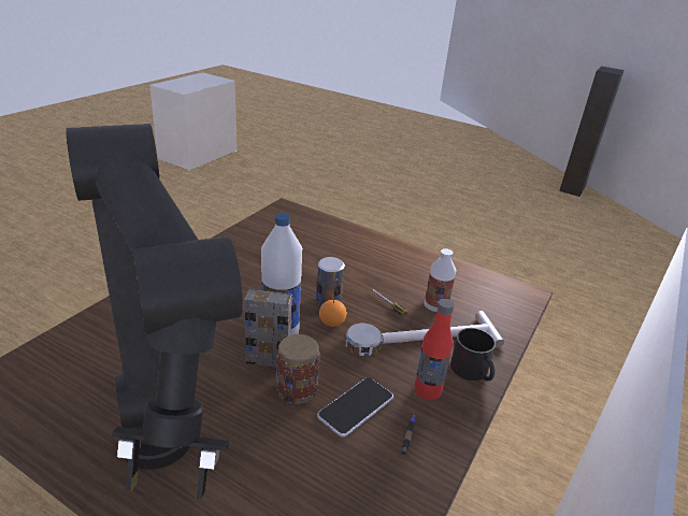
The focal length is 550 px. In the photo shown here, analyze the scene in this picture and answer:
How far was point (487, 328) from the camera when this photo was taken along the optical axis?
4.404 ft

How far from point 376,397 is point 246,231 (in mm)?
767

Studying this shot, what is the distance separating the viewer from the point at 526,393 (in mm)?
2371

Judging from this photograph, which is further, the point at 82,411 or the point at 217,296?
the point at 82,411

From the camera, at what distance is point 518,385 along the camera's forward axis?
2.41 m

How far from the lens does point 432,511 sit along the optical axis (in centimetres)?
93.8

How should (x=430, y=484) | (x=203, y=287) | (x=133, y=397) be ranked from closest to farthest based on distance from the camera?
1. (x=203, y=287)
2. (x=133, y=397)
3. (x=430, y=484)

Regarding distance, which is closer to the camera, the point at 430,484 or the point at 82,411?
the point at 430,484

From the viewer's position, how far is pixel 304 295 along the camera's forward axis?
56.74 inches

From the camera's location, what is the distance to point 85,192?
70.1 centimetres

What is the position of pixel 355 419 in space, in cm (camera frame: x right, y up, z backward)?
(2.2, -32.0, -108.5)

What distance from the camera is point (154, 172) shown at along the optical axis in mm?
711

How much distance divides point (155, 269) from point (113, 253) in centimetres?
24.1

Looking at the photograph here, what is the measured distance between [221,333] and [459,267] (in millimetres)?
724

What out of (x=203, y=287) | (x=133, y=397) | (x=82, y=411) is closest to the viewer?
(x=203, y=287)

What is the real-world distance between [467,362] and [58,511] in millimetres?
1439

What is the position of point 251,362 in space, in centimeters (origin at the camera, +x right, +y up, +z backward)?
(-20.4, -23.0, -120.5)

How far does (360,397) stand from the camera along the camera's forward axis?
113.8 cm

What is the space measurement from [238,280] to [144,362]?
375mm

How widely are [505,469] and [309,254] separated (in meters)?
1.14

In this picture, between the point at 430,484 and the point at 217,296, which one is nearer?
the point at 217,296

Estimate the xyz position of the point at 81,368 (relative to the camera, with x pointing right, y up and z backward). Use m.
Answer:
(-0.555, -0.233, -1.159)

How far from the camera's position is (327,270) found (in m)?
1.33
